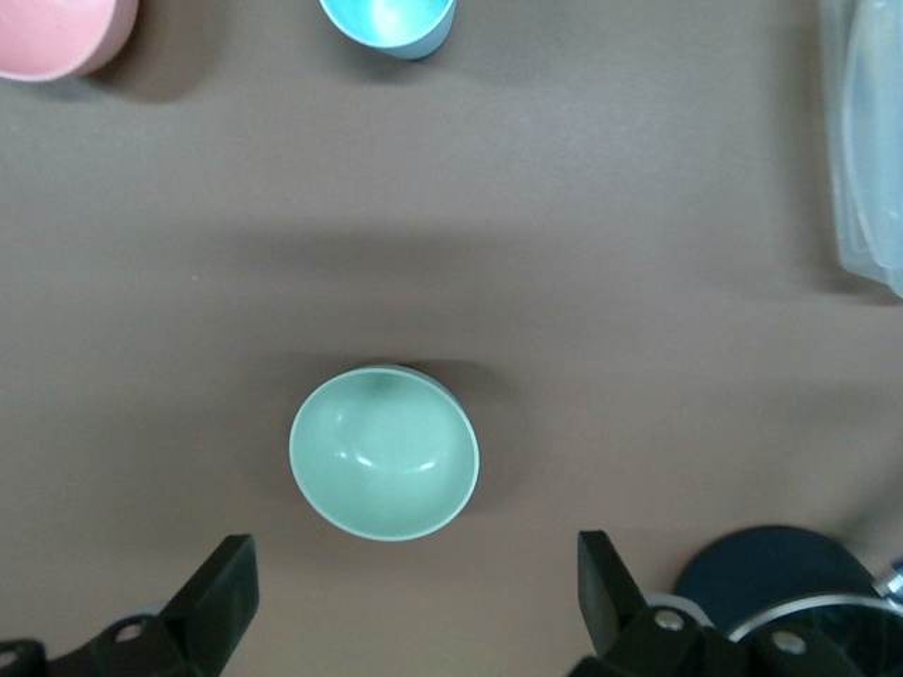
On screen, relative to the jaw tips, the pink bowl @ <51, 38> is higher.
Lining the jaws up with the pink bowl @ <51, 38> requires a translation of 26 centimetres to the left and 24 centimetres up.
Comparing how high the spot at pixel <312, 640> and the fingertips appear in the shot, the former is lower.
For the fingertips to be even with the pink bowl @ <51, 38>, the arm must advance 23 centimetres.
